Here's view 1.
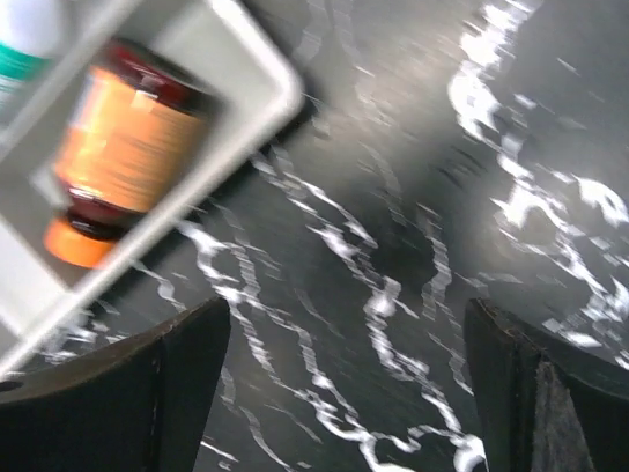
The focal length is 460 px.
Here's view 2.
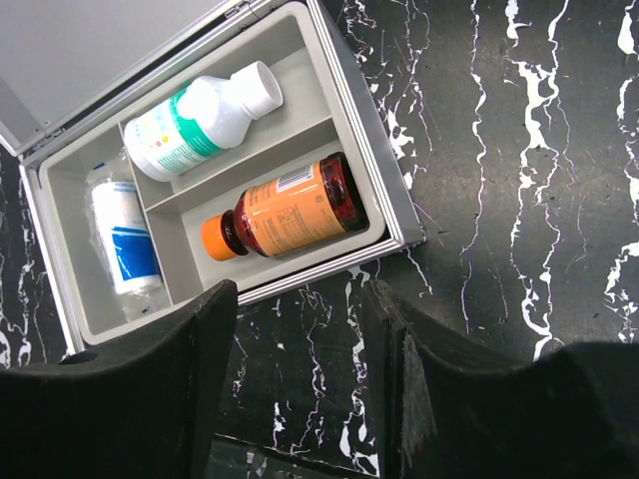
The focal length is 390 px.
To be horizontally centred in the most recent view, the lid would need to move right.
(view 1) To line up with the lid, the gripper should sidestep left.
